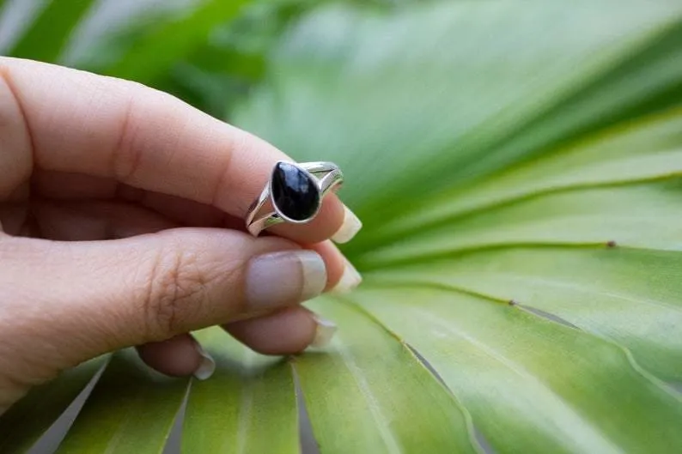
From the viewpoint of this photo, the black onyx stone at (x=294, y=192) is 0.221 m away.
The image puts the ring at (x=293, y=194) at a depth of 0.221 m.
From where the picture was taken, the point at (x=501, y=80) is about 0.295 m away.
